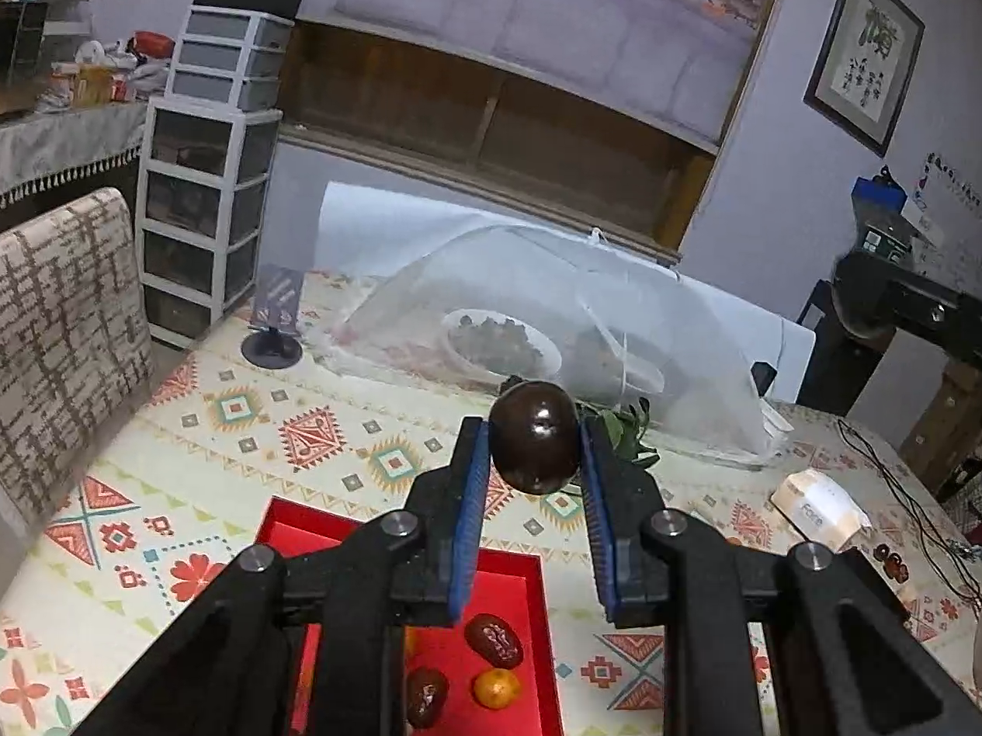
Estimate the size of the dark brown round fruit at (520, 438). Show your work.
Physical span ≈ 2.3 cm
Endpoints: (488, 438), (579, 438)
Apparent span = 579 - 488 = 91 px
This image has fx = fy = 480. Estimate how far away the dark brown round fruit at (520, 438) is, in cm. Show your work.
Depth = focal length · physical span / apparent span = 480 · 2.3 / 91 = 12.1 cm
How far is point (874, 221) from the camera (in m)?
1.537
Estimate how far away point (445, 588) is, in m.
0.068
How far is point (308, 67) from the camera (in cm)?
141.3
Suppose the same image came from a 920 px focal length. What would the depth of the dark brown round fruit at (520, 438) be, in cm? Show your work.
Depth = focal length · physical span / apparent span = 920 · 2.3 / 91 = 23.3 cm
